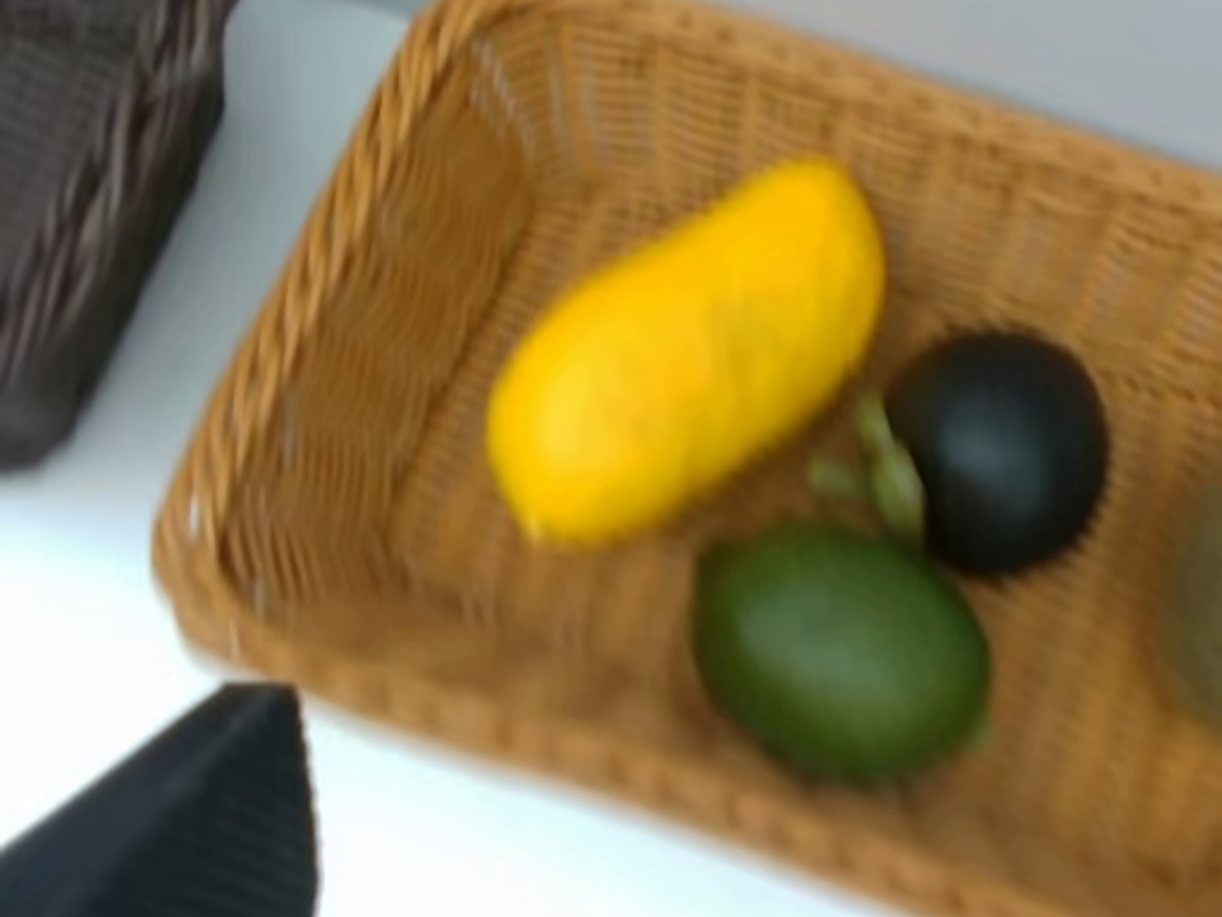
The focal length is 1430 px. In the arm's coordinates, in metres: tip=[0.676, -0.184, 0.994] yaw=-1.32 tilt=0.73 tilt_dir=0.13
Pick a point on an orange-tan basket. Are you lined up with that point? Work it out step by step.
Orange-tan basket: pixel (564, 106)
Spot straight below the gripper: (687, 828)
Offset right in the picture ≈ -0.036 m
Offset up in the picture ≈ 0.203 m
Picture right, in the arm's axes = (cos(yaw), sin(yaw)) = (cos(-1.32), sin(-1.32)) = (0.248, -0.969)
Picture up, in the arm's axes = (-sin(yaw), cos(yaw)) = (0.969, 0.248)
Move = offset right * picture right + offset up * picture up = -0.036 * (0.248, -0.969) + 0.203 * (0.969, 0.248) = (0.188, 0.085) m
Target = tip + move = (0.676, -0.184) + (0.188, 0.085) = (0.864, -0.099) m
Length of the move = sqrt(0.188^2 + 0.085^2) = 0.206 m
Lined up (within 0.02 m)? 0.206 >= 0.02, so no
